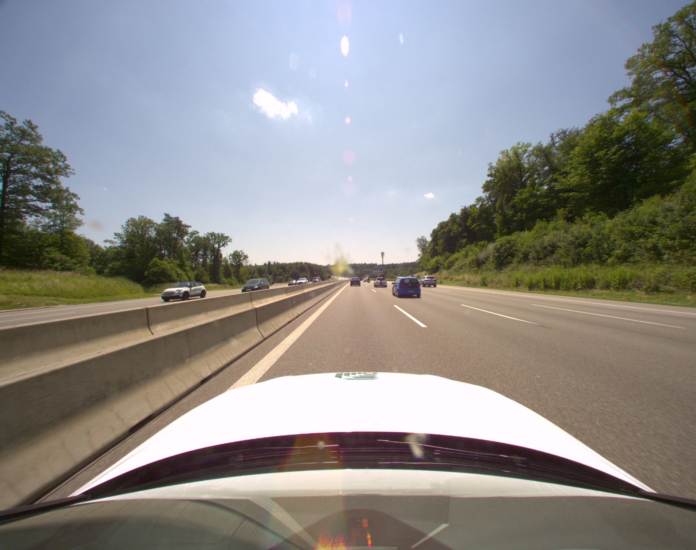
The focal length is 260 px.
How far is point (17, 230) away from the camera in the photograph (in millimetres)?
33137

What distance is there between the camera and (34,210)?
34.6m

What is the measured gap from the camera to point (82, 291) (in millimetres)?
27425

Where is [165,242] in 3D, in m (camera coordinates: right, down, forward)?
(-52.90, -8.78, 73.63)

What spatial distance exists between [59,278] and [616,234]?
5630cm

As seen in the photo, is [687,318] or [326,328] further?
[687,318]

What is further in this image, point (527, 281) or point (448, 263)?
point (448, 263)

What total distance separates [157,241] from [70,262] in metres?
33.0

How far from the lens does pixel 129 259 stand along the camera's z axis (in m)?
68.9

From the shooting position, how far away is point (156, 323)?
6.29 metres

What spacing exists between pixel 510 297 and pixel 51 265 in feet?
182

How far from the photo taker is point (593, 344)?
18.3ft

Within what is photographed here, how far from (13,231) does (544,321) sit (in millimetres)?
55412

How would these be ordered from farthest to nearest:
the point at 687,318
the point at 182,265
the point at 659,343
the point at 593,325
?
the point at 182,265
the point at 687,318
the point at 593,325
the point at 659,343

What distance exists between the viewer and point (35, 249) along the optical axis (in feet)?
116

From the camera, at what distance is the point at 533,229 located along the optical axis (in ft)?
126

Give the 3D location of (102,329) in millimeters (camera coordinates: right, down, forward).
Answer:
(-4771, 1061, 4971)

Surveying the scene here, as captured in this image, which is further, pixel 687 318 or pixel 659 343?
pixel 687 318

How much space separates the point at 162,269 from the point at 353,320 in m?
70.5

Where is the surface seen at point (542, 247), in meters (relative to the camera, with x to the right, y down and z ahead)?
(21.59, -2.93, 29.72)

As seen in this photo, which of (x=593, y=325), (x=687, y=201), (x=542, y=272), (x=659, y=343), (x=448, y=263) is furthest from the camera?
(x=448, y=263)

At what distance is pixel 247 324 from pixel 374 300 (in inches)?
428

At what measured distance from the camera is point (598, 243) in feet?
74.8
